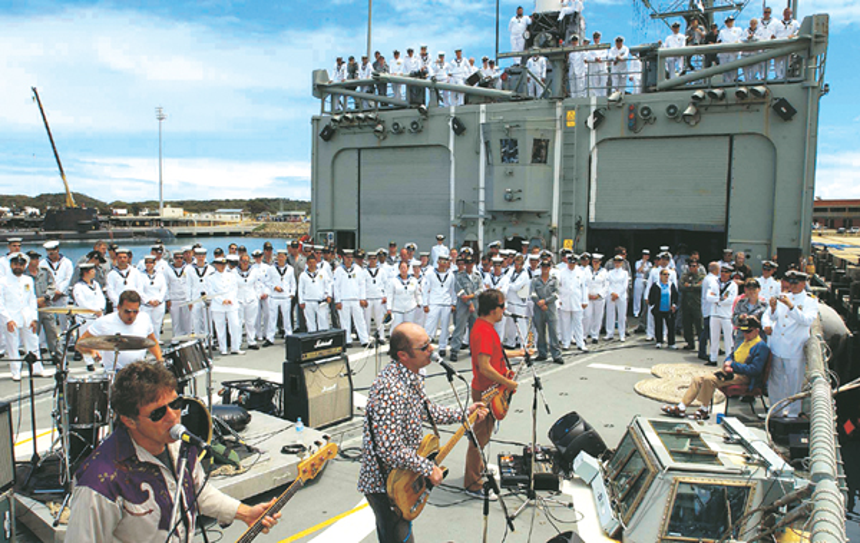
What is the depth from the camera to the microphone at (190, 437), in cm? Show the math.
Edge pixels: (172, 426), (204, 449)
Physical size across the view ~ 15.5 cm
Apparent size = sqrt((204 - 172)**2 + (449 - 426)**2) = 39 px
Focal length ~ 600 px
Depth = focal length * physical size / apparent size = 600 * 15.5 / 39 = 238.5 cm
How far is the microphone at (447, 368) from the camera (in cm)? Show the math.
Edge pixels: (434, 351), (463, 381)
Physical size across the view ~ 25.9 cm
Apparent size = sqrt((463 - 434)**2 + (381 - 351)**2) = 42 px
Depth = focal length * physical size / apparent size = 600 * 25.9 / 42 = 370.0 cm
